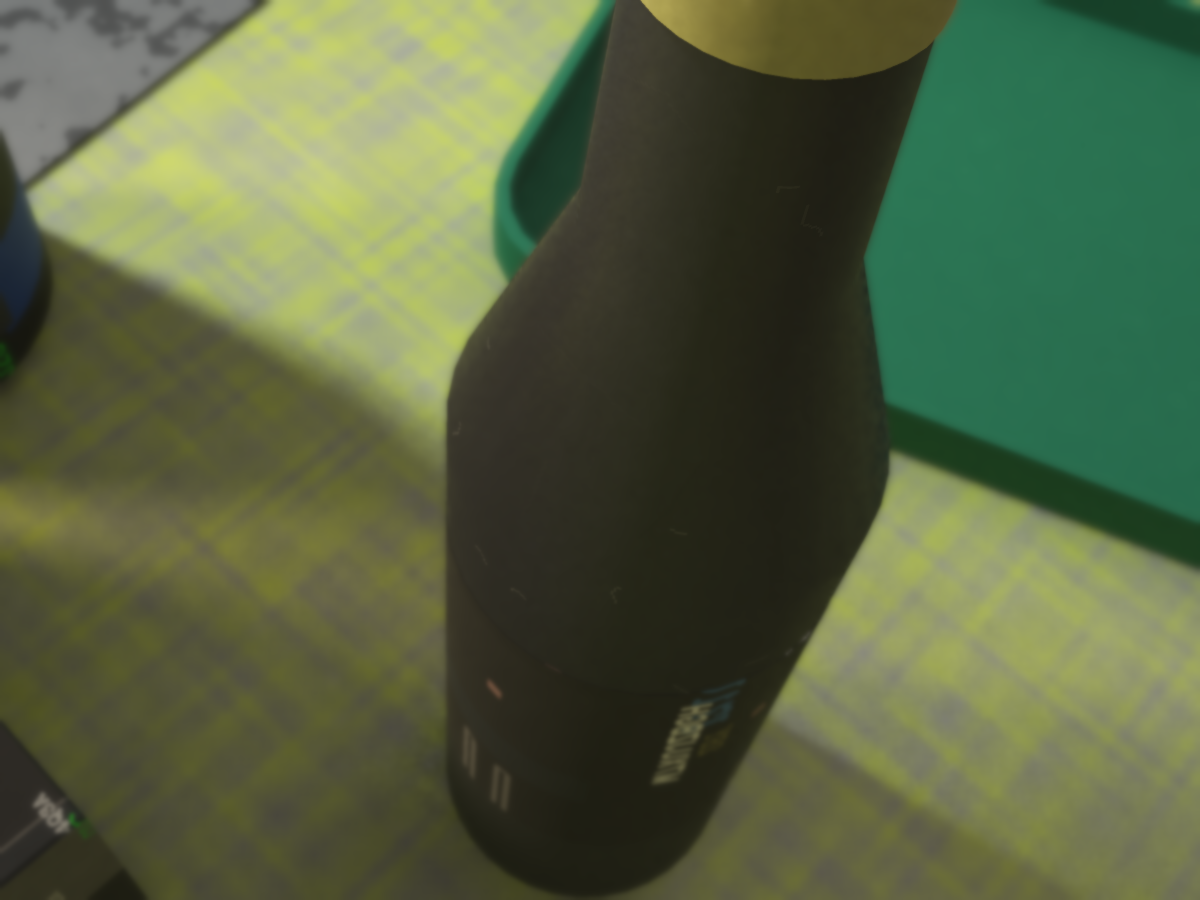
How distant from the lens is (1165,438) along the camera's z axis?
0.359 meters

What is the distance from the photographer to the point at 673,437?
0.153m

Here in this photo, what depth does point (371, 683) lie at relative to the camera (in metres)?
0.308

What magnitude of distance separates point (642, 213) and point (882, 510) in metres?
0.223

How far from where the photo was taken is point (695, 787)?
23.5cm

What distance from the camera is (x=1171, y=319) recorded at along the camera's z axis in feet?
1.247

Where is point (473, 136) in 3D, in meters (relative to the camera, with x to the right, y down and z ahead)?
(-0.036, -0.089, 0.395)

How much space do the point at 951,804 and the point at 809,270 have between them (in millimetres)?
203

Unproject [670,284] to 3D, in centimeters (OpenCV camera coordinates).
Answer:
(0.7, -1.6, 13.9)

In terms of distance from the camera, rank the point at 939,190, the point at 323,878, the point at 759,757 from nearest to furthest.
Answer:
the point at 323,878 < the point at 759,757 < the point at 939,190

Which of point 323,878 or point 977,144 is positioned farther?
point 977,144

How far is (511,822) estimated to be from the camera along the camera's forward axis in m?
0.259

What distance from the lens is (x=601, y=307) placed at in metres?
0.148

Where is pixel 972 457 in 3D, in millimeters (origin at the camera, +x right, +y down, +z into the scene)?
(92, 2, 343)

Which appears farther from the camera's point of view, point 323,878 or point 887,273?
point 887,273

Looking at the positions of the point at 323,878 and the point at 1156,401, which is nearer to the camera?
the point at 323,878

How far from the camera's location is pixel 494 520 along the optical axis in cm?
17.3

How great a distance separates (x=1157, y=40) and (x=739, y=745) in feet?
1.027

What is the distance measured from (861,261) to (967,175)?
0.273m

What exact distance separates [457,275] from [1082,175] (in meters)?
0.185

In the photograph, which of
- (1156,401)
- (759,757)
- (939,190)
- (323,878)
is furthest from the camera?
(939,190)

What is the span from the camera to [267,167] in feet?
1.253

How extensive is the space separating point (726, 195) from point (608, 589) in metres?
0.059
